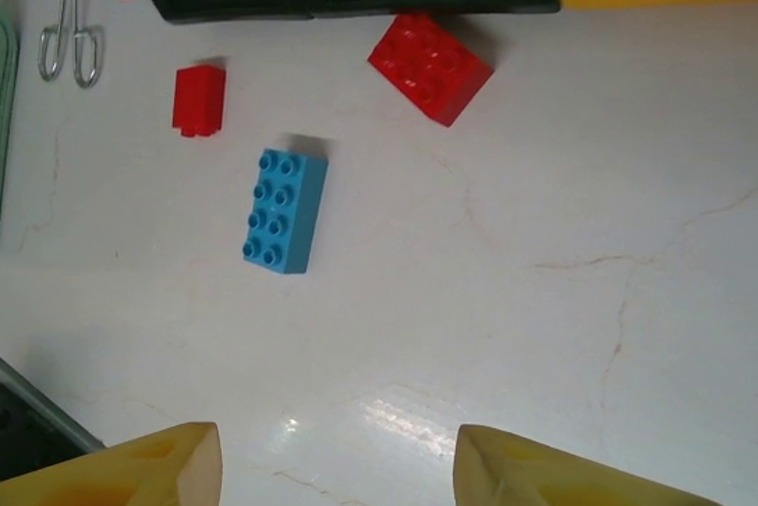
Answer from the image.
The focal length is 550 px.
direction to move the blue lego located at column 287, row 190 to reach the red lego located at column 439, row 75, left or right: right
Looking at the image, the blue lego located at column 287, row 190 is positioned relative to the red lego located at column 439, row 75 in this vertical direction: down.
